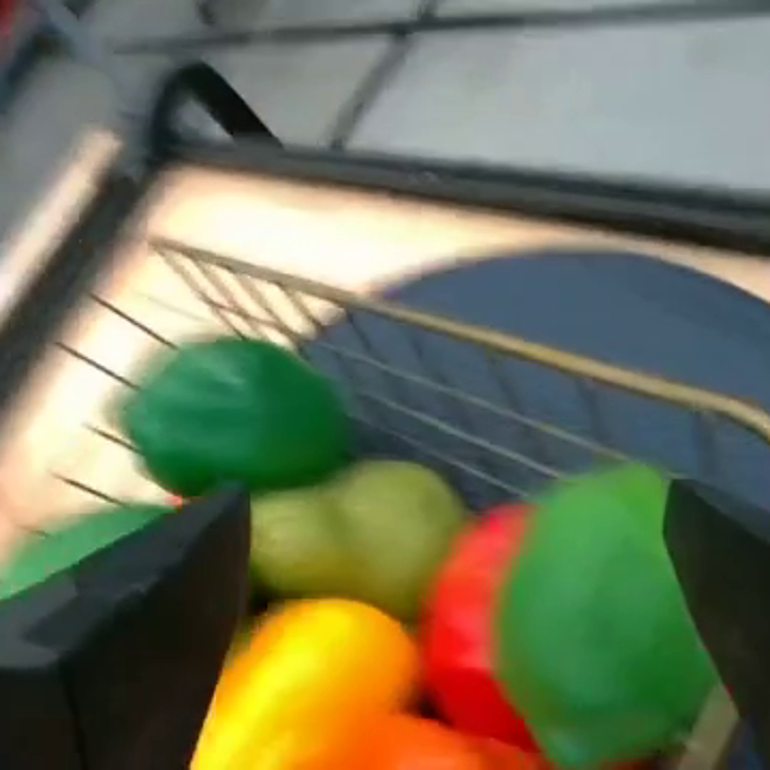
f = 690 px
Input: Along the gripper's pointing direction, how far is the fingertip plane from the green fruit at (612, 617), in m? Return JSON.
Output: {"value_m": 0.021}
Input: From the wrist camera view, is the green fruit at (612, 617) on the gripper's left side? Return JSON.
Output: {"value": false}
